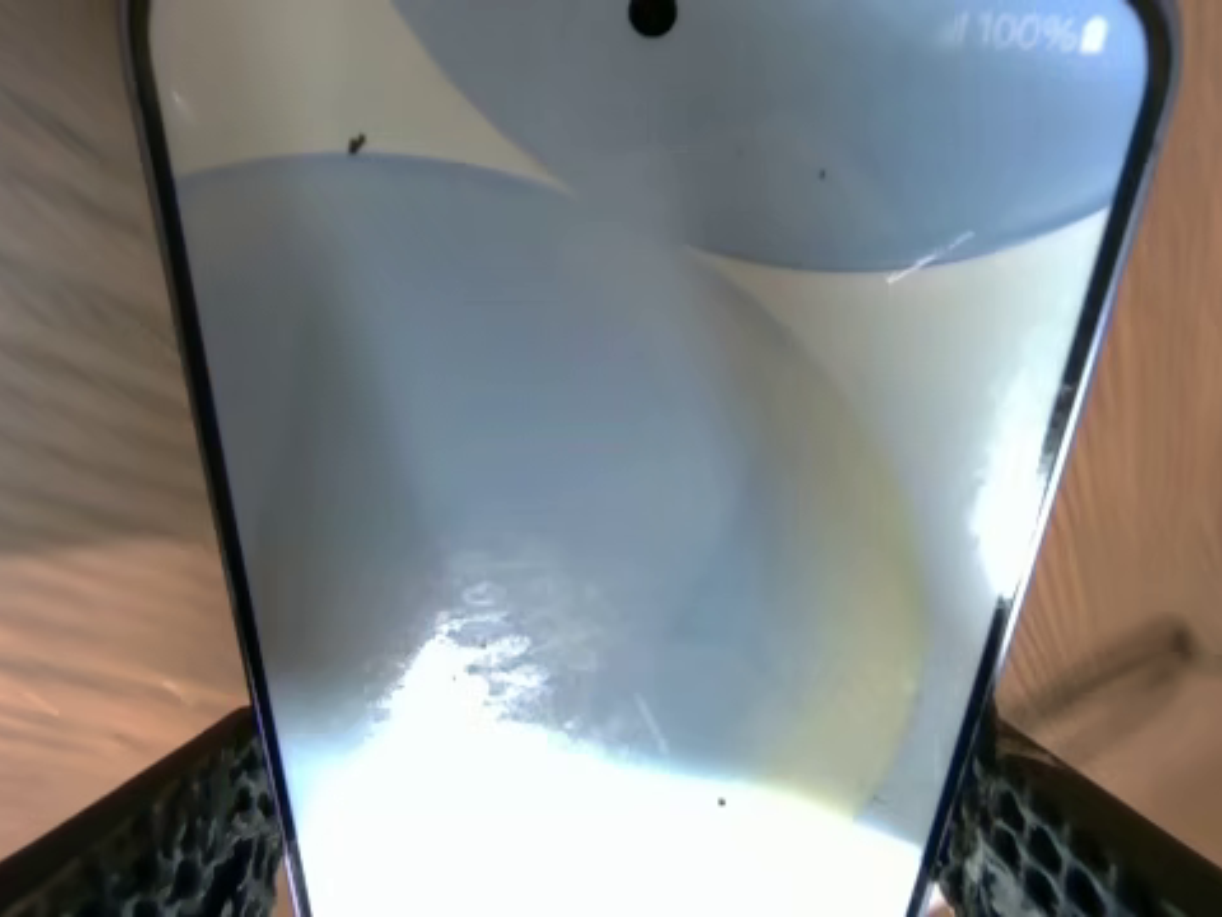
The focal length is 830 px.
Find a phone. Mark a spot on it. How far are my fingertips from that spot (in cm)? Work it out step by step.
Where the fingertips would meet: pixel (623, 752), depth ≈ 9.5 cm
Phone: pixel (642, 268), depth ≈ 6.5 cm
Ahead = object depth − fingertip depth = 6.5 − 9.5 = -3.0 cm
Right of the fingertips ≈ 0.2 cm
Down from the fingertips ≈ -4.9 cm
Distance = √(ahead² + right² + down²) = √((-3.0)² + 0.2² + (-4.9)²) = 5.7 cm
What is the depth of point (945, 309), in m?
0.067
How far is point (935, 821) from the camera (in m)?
0.091
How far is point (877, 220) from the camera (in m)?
0.064
